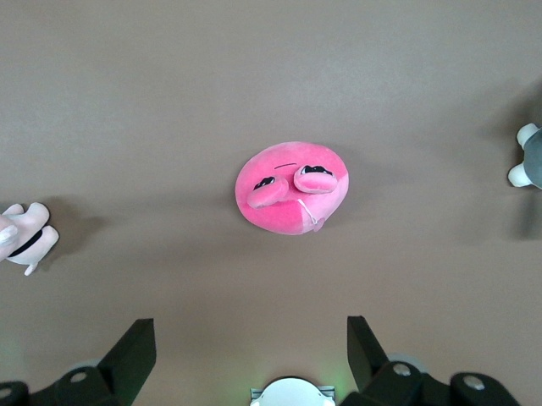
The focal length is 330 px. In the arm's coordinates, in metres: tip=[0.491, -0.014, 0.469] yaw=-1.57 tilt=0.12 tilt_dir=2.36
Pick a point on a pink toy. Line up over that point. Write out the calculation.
Pink toy: at (292, 185)
Spot straight below the gripper: (281, 201)
Error right in the picture ~ 0.016 m
Error up in the picture ~ 0.024 m
Picture right, in the arm's axes = (cos(yaw), sin(yaw)) = (cos(-1.57), sin(-1.57)) = (0.001, -1.000)
Picture up, in the arm's axes = (-sin(yaw), cos(yaw)) = (1.000, 0.001)
Move = error right * picture right + error up * picture up = 0.016 * (0.001, -1.000) + 0.024 * (1.000, 0.001) = (0.024, -0.016) m
New position = tip + move = (0.491, -0.014) + (0.024, -0.016) = (0.515, -0.030) m
Length of the move = sqrt(0.024**2 + (-0.016)**2) = 0.029 m
Lined up already (within 0.02 m)? 0.029 >= 0.02, so no
